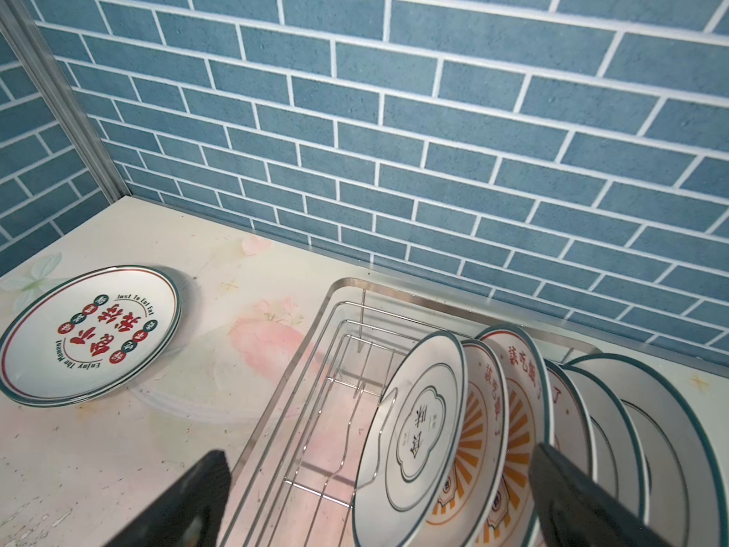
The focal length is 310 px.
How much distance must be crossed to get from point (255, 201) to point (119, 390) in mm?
340

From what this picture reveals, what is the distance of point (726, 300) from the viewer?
0.389 meters

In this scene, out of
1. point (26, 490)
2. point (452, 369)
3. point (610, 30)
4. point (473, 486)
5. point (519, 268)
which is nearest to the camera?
point (473, 486)

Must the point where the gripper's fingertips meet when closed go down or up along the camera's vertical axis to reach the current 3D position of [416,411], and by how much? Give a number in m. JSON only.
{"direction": "down", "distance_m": 0.062}

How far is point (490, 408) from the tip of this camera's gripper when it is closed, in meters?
0.164

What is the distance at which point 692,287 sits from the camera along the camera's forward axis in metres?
0.396

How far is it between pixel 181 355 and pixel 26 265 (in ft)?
1.116

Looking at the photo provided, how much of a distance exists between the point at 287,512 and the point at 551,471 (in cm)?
31.9

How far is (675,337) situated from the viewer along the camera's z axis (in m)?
0.450

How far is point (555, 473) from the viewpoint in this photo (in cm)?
7.6

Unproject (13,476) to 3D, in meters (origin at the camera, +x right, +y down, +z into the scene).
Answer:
(-0.366, 0.198, 0.326)

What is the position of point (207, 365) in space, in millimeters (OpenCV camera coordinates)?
(-208, 117, 414)

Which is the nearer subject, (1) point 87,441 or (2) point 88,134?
(1) point 87,441

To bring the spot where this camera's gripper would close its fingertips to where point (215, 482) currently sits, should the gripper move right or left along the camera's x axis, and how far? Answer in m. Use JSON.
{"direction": "left", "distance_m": 0.044}

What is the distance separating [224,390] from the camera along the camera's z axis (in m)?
0.391

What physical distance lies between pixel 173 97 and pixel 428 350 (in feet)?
1.708

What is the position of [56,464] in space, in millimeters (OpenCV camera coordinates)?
(-330, 192, 334)

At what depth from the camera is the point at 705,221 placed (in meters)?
0.344

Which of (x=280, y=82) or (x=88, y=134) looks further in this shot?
(x=88, y=134)

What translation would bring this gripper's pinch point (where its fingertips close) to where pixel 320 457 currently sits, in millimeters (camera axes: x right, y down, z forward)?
(-51, 141, 250)

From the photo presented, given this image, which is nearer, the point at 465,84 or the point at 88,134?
the point at 465,84

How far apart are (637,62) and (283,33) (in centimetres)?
37.2

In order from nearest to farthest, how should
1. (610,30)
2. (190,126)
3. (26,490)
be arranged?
(610,30), (26,490), (190,126)

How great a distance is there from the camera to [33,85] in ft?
1.751

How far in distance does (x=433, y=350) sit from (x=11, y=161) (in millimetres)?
723

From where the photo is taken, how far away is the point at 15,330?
0.409 metres

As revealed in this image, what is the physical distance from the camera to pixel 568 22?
287 mm
